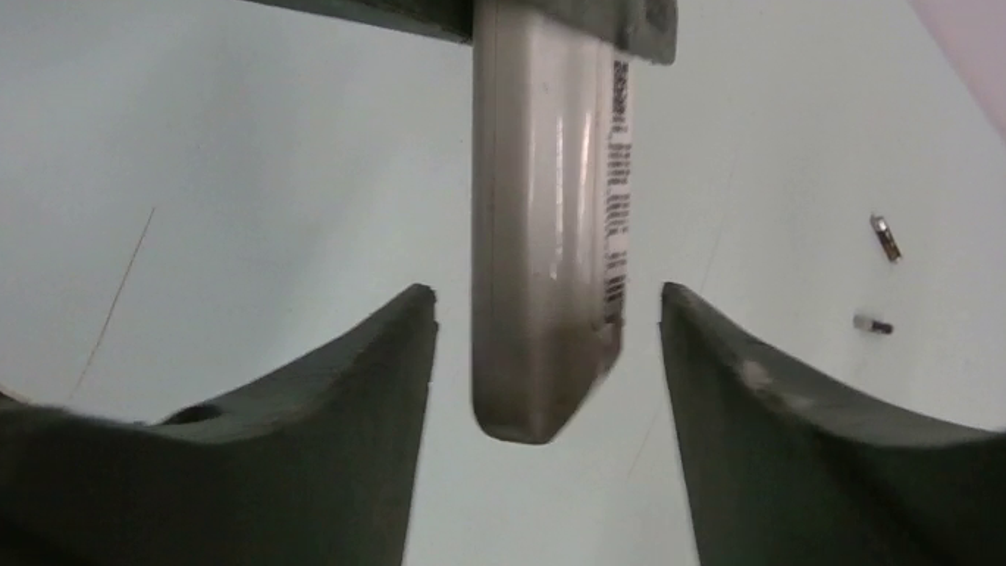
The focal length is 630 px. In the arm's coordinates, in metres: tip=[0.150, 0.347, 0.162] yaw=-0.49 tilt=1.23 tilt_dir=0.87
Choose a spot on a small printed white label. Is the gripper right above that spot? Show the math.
Small printed white label: pixel (620, 110)
Spot straight below the gripper: (547, 300)
Offset right in the picture: about -0.005 m, ignoring height (the point only appears right of the landing spot because of the viewpoint)
Offset up in the picture: about 0.031 m
Picture right, in the arm's axes = (cos(yaw), sin(yaw)) = (cos(-0.49), sin(-0.49)) = (0.882, -0.471)
Picture up, in the arm's axes = (-sin(yaw), cos(yaw)) = (0.471, 0.882)
Move = offset right * picture right + offset up * picture up = -0.005 * (0.882, -0.471) + 0.031 * (0.471, 0.882) = (0.010, 0.030) m
Goal = tip + move = (0.150, 0.347) + (0.010, 0.030) = (0.160, 0.377) m
Distance to move = sqrt(0.010^2 + 0.030^2) = 0.032 m
Lined up (within 0.02 m)? 0.032 >= 0.02, so no
